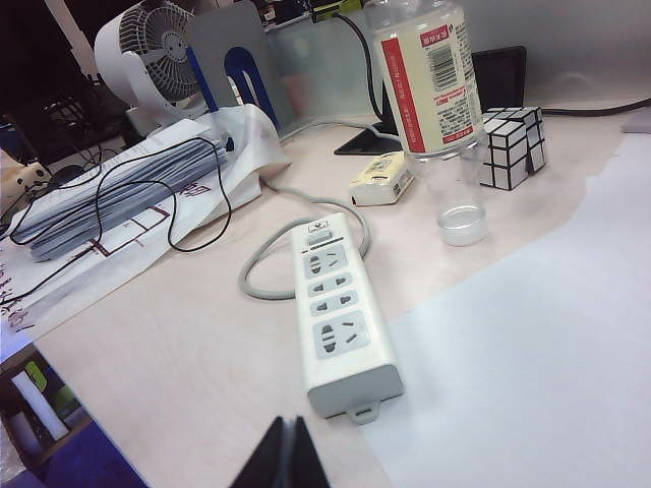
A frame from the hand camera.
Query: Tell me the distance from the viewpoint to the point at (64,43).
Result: Looks like 120.5 centimetres.
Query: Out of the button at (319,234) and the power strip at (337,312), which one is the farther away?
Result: I'd go with the button.
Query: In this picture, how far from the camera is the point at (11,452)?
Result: 106.0 centimetres or so.
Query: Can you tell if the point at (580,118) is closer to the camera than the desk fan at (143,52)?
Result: yes
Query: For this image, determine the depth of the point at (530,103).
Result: 61.2 centimetres from the camera.
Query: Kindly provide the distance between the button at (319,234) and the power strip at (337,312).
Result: Somewhere around 10.8 centimetres.
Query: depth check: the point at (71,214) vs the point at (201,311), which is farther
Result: The point at (71,214) is farther.
